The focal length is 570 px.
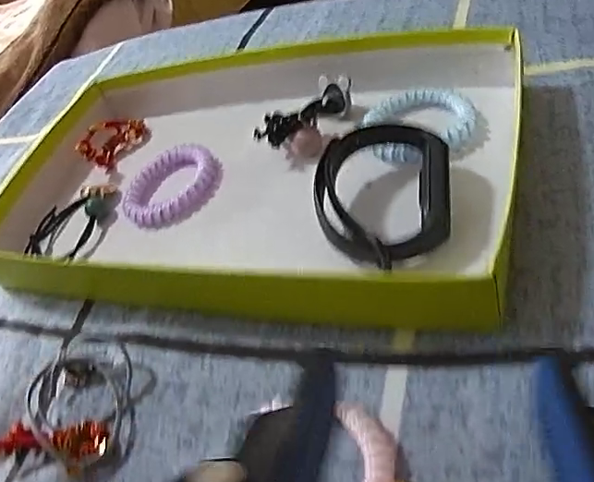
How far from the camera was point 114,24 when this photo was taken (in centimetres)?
83.9

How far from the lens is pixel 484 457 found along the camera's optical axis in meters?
0.151

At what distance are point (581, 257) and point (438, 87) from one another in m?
0.128

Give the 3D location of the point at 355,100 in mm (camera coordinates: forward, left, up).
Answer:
(292, -29, 74)

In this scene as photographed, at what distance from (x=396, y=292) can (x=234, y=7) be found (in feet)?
3.733

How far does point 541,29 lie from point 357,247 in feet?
0.607

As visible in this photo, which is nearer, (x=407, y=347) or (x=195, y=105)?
(x=407, y=347)

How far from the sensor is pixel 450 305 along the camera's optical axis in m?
0.170

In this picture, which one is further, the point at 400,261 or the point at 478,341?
the point at 400,261

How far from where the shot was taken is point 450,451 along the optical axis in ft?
0.514

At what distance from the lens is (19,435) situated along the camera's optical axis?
0.206 meters

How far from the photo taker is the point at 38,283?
26.3cm

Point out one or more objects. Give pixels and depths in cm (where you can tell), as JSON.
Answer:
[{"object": "green-rimmed tray", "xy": [252, 286], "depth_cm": 19.4}, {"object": "pink coil tie", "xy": [356, 480]}, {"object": "black wristband", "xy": [386, 194], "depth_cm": 23.6}]

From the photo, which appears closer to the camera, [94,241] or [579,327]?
[579,327]

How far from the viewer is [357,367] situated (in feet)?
0.615

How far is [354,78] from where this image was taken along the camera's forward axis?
290 mm

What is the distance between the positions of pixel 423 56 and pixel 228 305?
0.155 m

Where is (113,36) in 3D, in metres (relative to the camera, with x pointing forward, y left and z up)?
(0.829, 0.304, 0.312)
